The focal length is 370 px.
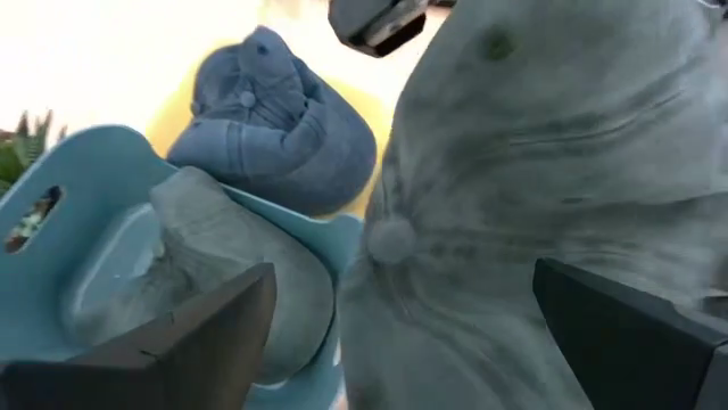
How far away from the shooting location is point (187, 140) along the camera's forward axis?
1.119 ft

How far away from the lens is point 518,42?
0.106 meters

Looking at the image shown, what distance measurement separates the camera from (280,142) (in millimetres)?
346

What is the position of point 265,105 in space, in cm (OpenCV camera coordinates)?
(-10.2, -10.4, 37.1)

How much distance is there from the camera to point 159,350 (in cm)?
6.0

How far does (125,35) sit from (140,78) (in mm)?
71

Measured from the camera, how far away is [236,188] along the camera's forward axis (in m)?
0.359

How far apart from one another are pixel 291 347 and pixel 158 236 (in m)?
0.186

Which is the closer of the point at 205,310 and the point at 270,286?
the point at 205,310

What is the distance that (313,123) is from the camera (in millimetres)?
368

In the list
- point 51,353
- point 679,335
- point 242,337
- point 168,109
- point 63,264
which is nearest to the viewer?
point 679,335

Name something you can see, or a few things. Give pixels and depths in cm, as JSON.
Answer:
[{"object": "blue hat", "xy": [273, 126], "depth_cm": 36.4}]

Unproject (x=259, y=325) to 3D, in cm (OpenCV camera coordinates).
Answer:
(-2.8, 3.0, 9.5)

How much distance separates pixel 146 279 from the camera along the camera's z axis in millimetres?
301

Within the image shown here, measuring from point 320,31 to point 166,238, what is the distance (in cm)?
40.3

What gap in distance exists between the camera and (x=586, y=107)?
0.353ft

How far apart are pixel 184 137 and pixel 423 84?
29.7 cm

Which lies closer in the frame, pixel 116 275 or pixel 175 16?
pixel 116 275
